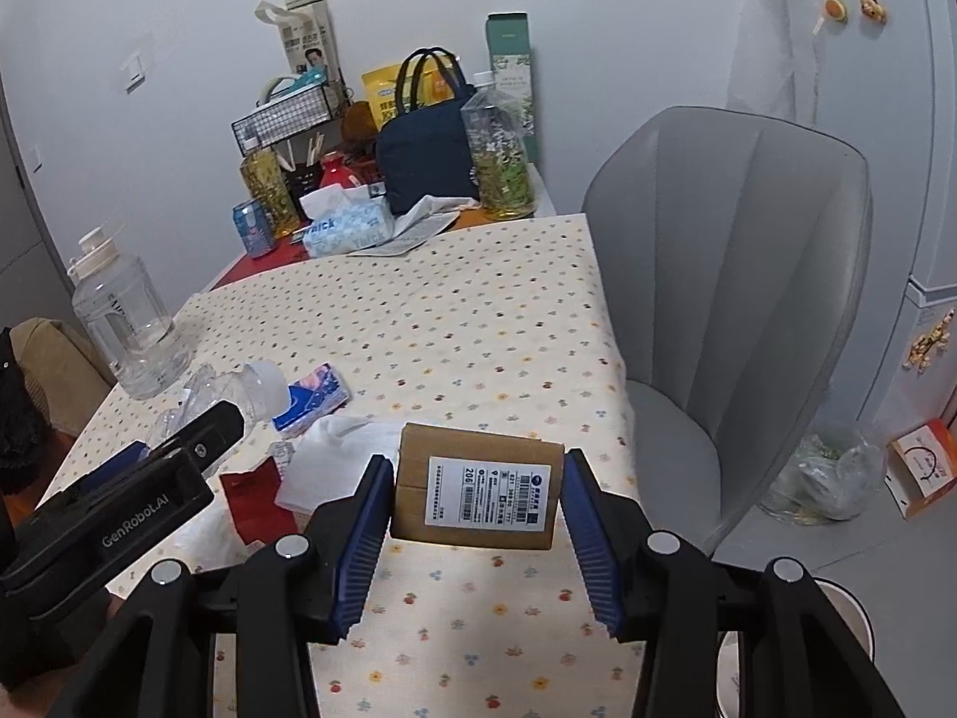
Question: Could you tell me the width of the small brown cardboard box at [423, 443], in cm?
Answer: I'd say 4.2 cm.

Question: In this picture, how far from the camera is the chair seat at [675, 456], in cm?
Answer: It's roughly 60.3 cm from the lens.

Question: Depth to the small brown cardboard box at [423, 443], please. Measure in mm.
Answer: I'd say 110 mm.

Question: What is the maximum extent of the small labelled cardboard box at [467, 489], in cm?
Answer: It's 4.2 cm long.

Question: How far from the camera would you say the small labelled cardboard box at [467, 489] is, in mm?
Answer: Maybe 109 mm.

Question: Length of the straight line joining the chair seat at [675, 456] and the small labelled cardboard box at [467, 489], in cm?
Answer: Approximately 59.5 cm.

